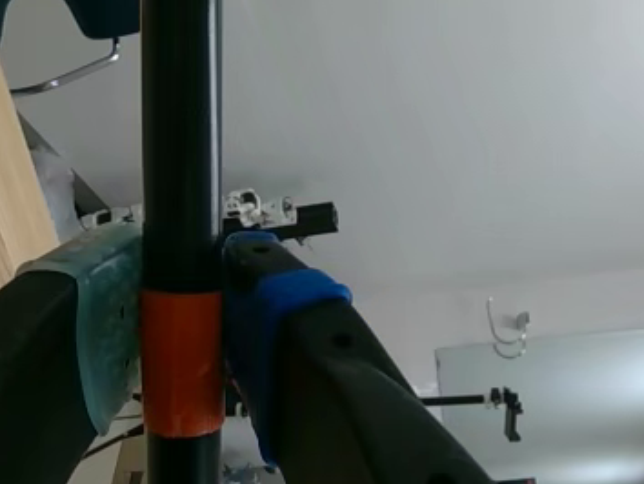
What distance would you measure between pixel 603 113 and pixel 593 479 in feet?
4.14

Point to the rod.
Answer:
[181,77]

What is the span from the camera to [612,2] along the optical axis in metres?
1.44

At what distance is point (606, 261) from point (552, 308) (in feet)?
0.75

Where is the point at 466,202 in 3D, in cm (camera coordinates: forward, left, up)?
(203.7, -39.8, 11.0)

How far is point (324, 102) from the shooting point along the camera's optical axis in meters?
1.64

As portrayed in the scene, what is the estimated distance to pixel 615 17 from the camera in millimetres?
1467

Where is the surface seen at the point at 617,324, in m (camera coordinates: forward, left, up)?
(2.379, -0.942, -0.266)

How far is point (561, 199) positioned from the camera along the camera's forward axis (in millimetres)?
2038

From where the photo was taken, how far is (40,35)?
4.718 feet

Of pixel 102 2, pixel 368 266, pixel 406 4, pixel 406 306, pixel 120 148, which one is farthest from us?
pixel 406 306

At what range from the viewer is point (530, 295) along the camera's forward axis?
2458 mm

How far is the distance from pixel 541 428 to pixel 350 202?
3.410 feet

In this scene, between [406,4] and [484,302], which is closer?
[406,4]

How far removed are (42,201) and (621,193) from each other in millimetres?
1785

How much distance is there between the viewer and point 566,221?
2137 millimetres

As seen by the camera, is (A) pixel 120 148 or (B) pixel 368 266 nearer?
(A) pixel 120 148

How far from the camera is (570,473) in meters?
2.39
